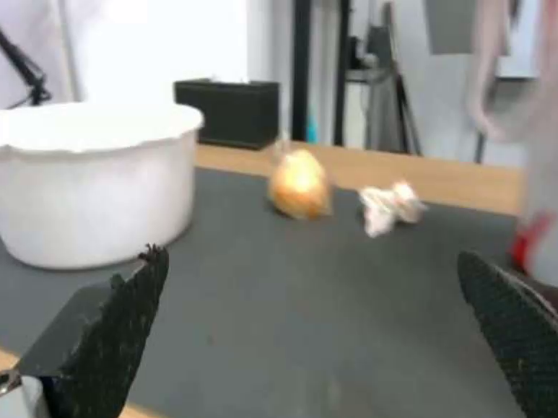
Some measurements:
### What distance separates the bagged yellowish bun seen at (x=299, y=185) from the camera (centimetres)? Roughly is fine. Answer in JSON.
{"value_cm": 42}

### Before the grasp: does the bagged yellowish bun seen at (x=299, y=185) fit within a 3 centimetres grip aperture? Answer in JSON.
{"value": false}

